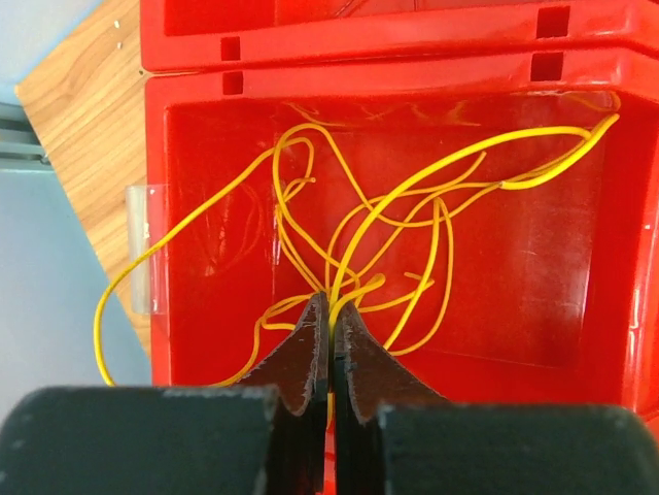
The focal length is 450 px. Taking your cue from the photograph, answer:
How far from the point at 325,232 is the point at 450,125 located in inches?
2.92

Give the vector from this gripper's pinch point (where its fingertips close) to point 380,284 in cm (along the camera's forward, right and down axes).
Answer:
(5.5, 2.2, -0.2)

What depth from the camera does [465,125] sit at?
17.7 centimetres

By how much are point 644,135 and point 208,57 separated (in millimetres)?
139

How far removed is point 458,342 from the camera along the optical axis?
199mm

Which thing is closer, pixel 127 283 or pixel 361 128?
pixel 361 128

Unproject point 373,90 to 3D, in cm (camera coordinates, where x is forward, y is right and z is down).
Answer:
(12.4, 1.2, -4.4)

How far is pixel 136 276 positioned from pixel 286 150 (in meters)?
0.09

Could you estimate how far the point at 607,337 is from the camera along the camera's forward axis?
15.5cm

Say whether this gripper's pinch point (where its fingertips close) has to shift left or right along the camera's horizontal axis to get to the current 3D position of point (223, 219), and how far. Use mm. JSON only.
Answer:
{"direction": "left", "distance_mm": 43}

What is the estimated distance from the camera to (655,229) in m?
0.13

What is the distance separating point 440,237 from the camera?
0.20m

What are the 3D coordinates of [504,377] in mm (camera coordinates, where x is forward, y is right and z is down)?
(183, 73, 54)

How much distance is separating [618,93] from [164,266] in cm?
14.5

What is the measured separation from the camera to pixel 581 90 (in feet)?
0.36

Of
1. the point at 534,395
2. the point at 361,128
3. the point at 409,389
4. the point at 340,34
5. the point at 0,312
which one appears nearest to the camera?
the point at 409,389

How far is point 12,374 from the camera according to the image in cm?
24.4

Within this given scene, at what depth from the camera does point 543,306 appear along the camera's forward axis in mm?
185

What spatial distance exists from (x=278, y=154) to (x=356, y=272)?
0.07 m

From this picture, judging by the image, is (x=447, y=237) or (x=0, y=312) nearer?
(x=447, y=237)

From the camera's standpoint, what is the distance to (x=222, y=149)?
0.17 meters

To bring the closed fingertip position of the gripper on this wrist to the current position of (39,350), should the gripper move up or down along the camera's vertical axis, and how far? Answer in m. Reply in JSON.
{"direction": "down", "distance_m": 0.042}

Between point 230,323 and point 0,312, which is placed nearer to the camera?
point 230,323

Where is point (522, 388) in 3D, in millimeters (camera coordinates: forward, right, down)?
(176, 77, 56)

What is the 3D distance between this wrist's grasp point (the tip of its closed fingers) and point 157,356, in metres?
0.07

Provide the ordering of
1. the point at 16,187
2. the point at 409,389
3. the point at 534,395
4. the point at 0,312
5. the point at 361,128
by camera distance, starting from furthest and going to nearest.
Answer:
the point at 16,187, the point at 0,312, the point at 361,128, the point at 534,395, the point at 409,389

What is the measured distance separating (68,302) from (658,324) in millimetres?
317
